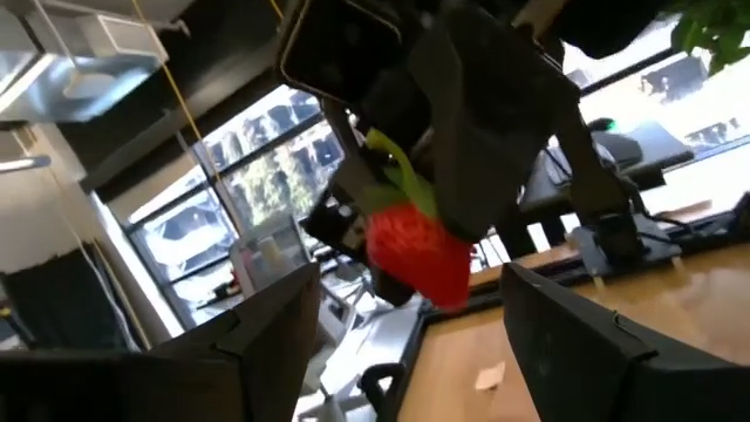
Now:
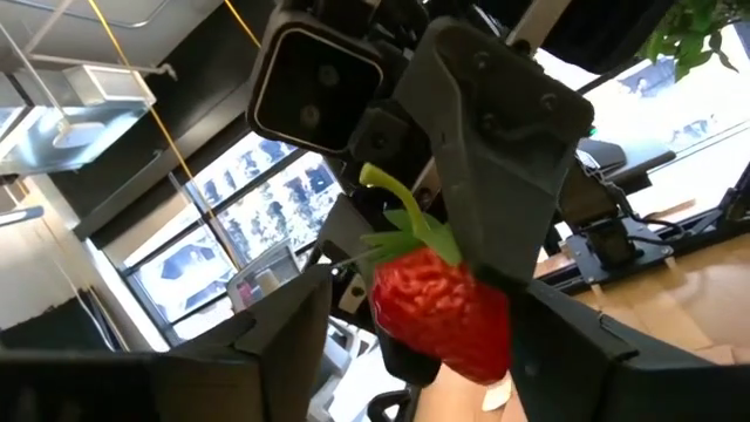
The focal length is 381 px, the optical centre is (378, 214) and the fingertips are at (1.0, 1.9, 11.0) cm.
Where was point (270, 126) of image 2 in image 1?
[296, 76]
